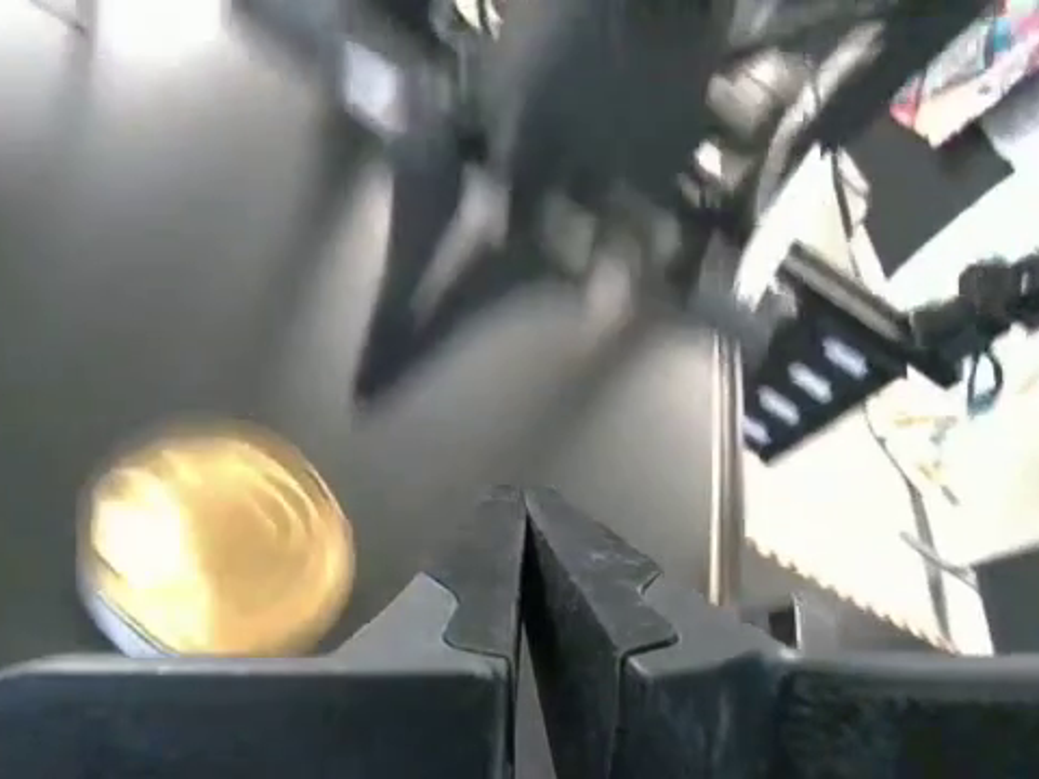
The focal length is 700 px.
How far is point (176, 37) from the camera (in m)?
0.45
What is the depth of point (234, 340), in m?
0.34
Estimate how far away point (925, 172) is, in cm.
331.4
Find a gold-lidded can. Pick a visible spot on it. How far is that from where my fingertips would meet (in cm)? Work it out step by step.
Where the fingertips would meet: at (526, 518), depth: about 11.0 cm
Gold-lidded can: at (237, 606), depth: about 25.5 cm
Ahead = object depth - fingertip depth = 25.5 - 11.0 = 14.5 cm
Right of the fingertips: about -9.2 cm
Down from the fingertips: about 5.8 cm
Straight-line distance = sqrt(ahead^2 + right^2 + down^2) = sqrt(14.5^2 + (-9.2)^2 + 5.8^2) = 18.1 cm
